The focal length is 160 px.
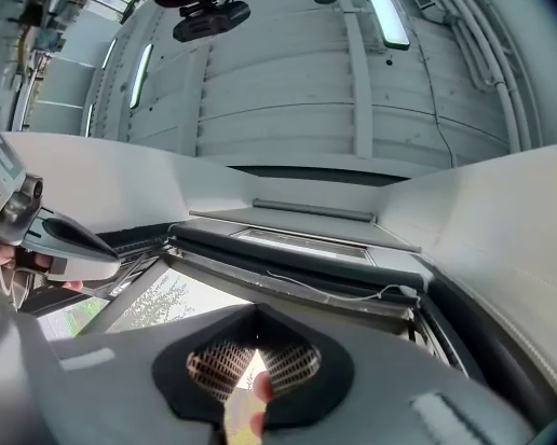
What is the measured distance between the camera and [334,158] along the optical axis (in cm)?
108.5

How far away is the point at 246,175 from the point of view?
37.99 inches

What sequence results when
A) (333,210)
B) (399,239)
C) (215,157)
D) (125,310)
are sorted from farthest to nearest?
(215,157), (333,210), (399,239), (125,310)

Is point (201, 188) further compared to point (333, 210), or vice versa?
point (333, 210)

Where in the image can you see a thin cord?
[344, 299]

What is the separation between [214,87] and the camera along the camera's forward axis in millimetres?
1542

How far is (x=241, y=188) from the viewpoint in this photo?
925 mm

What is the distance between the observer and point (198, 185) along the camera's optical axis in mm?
595

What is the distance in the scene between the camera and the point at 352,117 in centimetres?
118.1

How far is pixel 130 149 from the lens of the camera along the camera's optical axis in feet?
1.026

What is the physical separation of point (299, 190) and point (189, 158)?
2.350ft

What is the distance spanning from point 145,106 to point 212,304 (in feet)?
11.369

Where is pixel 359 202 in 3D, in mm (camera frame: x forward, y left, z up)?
(966, -493, 122)

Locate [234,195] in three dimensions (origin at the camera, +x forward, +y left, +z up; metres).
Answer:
(0.870, 0.235, 0.148)

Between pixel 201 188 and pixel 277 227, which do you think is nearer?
pixel 277 227

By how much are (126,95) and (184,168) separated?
386.5 cm

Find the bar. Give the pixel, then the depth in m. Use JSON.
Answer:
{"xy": [291, 261], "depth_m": 0.352}

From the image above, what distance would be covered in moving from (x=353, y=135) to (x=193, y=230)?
4.431ft

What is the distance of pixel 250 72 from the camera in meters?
1.379
